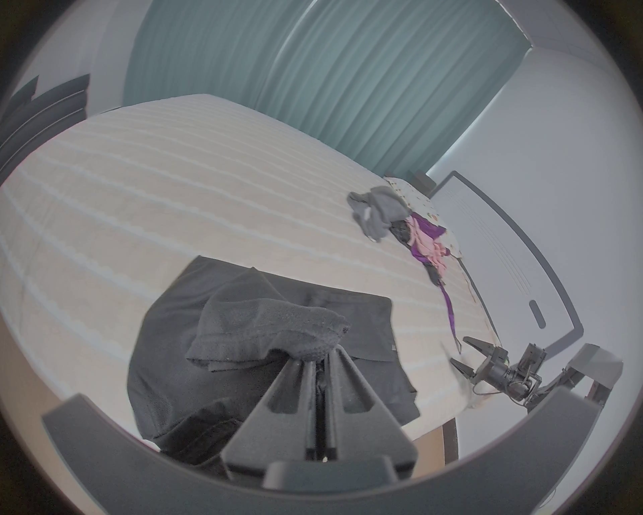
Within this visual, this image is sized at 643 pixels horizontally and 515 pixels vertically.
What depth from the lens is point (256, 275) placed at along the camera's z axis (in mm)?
229

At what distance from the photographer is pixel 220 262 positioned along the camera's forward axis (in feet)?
0.734

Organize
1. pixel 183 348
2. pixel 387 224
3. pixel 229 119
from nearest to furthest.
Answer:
pixel 183 348
pixel 387 224
pixel 229 119

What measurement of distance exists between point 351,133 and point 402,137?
0.474 metres

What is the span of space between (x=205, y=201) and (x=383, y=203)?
46.3 centimetres

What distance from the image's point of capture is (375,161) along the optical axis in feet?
4.830

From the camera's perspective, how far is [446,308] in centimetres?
49.6

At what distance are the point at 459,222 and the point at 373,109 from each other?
43.73 inches

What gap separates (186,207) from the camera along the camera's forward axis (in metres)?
0.244

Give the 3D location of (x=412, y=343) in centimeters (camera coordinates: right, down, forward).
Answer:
(19.3, 18.0, 31.9)

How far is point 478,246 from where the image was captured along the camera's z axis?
33.71 inches

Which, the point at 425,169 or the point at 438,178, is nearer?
the point at 438,178

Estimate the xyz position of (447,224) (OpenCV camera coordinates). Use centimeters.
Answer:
(94.9, -25.5, 111.4)

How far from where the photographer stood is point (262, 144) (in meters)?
0.547

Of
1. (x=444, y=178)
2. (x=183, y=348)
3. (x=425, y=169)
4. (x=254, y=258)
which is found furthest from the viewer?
(x=425, y=169)

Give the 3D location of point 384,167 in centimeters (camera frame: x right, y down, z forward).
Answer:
(62.5, -88.2, 151.7)

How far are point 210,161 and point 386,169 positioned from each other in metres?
1.632

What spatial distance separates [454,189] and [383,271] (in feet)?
4.199

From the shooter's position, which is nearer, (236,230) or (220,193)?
(236,230)

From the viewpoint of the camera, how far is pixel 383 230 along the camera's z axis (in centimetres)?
46.6

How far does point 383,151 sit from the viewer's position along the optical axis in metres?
1.392

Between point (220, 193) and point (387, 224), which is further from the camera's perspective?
point (387, 224)

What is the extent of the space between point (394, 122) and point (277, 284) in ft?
5.474
